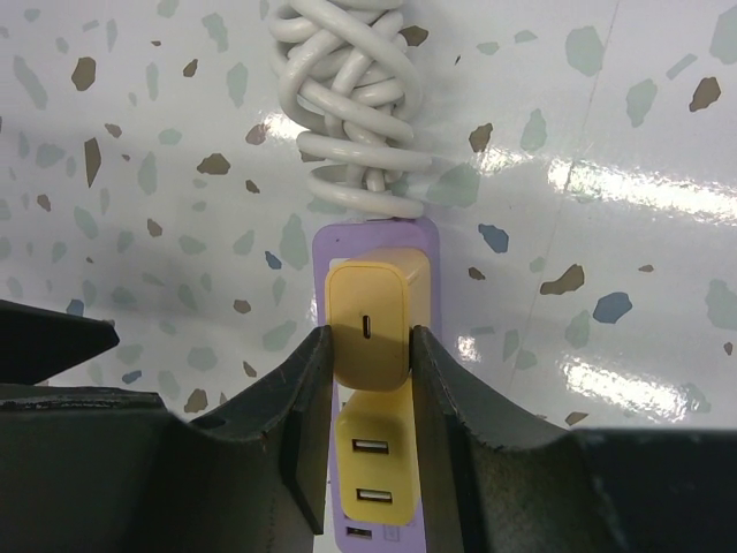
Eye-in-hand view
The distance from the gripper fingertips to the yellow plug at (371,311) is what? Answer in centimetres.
1.2 centimeters
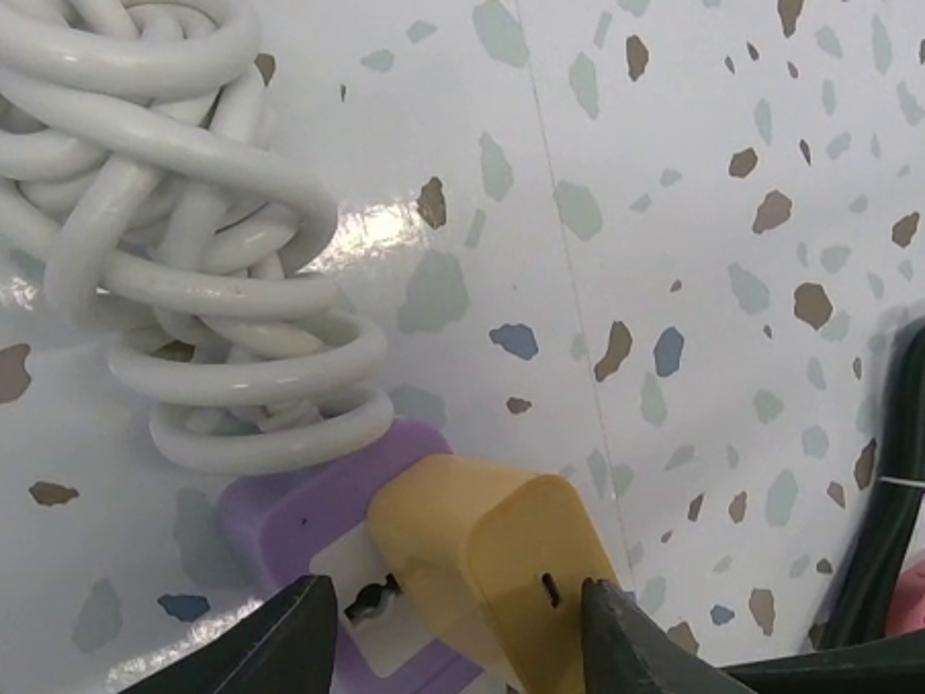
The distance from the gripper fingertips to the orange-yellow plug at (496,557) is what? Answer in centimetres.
1.3 centimeters
